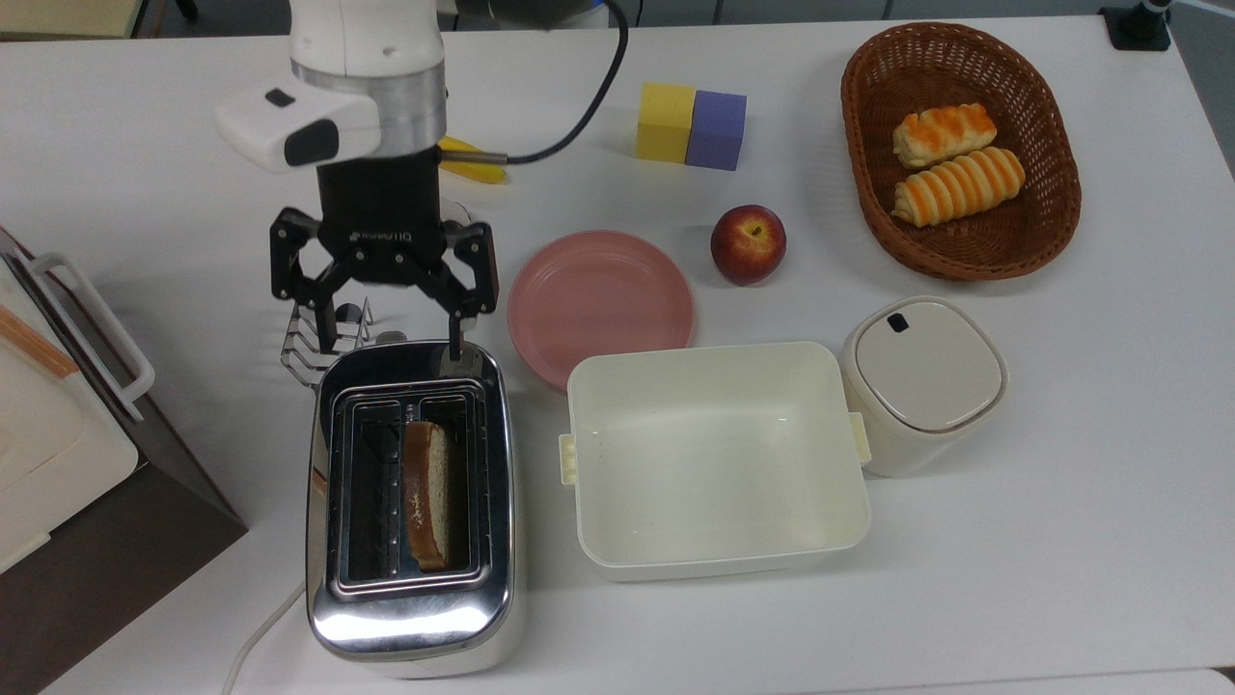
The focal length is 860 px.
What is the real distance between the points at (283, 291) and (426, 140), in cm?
16.3
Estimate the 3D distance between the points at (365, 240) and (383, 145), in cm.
9.1
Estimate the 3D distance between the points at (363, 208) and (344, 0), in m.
0.12
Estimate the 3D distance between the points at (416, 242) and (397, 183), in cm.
5.7
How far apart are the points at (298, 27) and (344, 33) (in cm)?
3.2
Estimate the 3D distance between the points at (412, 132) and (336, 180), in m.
0.06
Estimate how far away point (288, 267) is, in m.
0.58
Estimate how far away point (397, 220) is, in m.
0.54
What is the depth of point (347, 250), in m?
0.57
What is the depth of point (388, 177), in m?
0.52
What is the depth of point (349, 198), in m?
0.53
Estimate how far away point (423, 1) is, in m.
0.47
